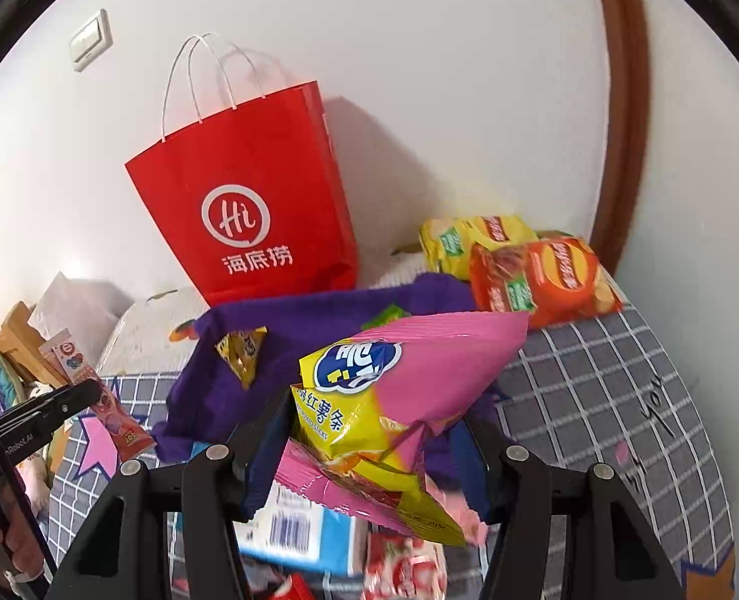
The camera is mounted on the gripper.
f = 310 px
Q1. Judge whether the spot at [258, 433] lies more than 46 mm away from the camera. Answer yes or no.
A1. Yes

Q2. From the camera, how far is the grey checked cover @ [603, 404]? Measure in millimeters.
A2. Roughly 236 mm from the viewpoint.

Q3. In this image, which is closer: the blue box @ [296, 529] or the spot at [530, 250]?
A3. The blue box @ [296, 529] is nearer the lens.

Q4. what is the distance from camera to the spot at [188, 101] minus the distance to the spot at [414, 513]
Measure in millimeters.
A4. The spot at [188, 101] sits 220 mm further back.

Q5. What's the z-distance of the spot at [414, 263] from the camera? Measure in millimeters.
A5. I'd estimate 453 mm.

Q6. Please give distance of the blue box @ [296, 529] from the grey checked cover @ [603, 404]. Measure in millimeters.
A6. That's roughly 303 mm.

